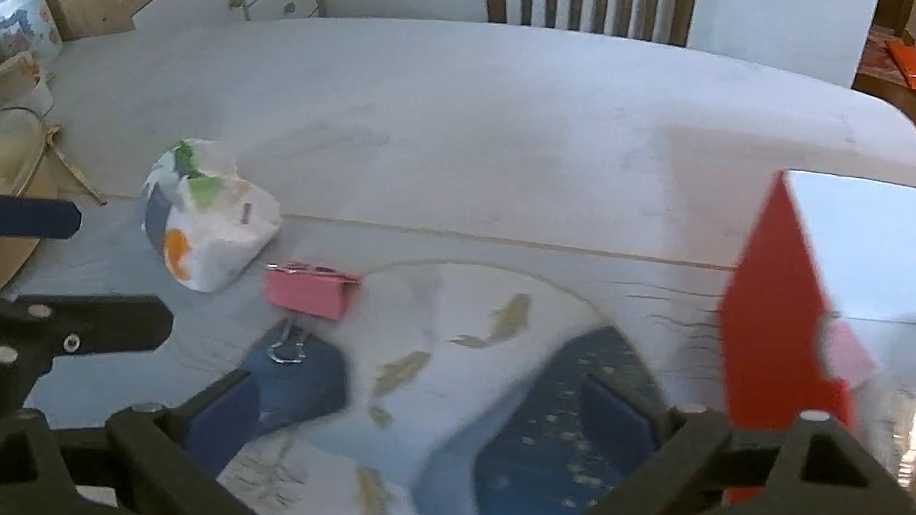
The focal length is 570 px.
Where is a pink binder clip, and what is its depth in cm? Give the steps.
Pixel: (300, 287)
Edge pixels: (304, 313), (315, 266)
Span in the image = √((315 - 304)² + (313 - 266)²) = 48 px
Physical span ≈ 2.9 cm
Depth = focal length · physical span / span in the image = 570 · 2.9 / 48 = 34.4 cm
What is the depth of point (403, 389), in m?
0.30
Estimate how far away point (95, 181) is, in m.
0.47
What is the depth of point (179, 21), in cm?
81.6
